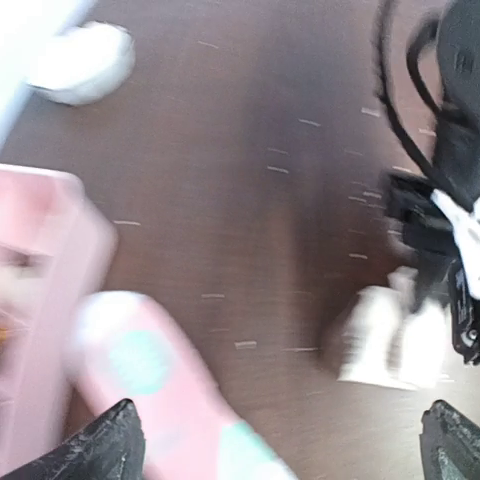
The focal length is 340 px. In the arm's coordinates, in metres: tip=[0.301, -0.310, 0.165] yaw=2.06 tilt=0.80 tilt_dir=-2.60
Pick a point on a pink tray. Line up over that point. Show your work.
Pink tray: at (33, 245)
Spot straight below the gripper: (292, 395)
Gap right in the picture: about -0.247 m
Gap up in the picture: about 0.115 m
Picture right, in the arm's axes = (cos(yaw), sin(yaw)) = (cos(2.06), sin(2.06)) = (-0.470, 0.883)
Picture up, in the arm's axes = (-sin(yaw), cos(yaw)) = (-0.883, -0.470)
Move = gap right * picture right + gap up * picture up = -0.247 * (-0.470, 0.883) + 0.115 * (-0.883, -0.470) = (0.015, -0.272) m
Goal = tip + move = (0.301, -0.310) + (0.015, -0.272) = (0.316, -0.582) m
Length of the move = sqrt(0.015^2 + (-0.272)^2) = 0.272 m
Lined up already (within 0.02 m)? 0.272 >= 0.02, so no
